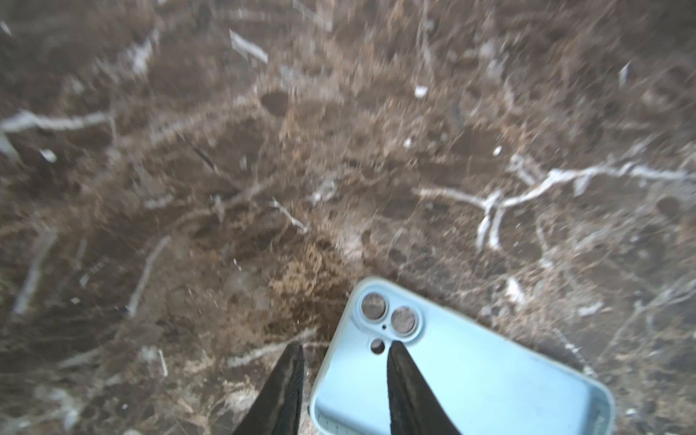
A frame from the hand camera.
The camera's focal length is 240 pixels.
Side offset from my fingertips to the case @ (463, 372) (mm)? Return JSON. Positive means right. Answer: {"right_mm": 65}
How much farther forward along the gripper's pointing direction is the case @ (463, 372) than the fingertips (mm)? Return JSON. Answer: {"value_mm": 21}
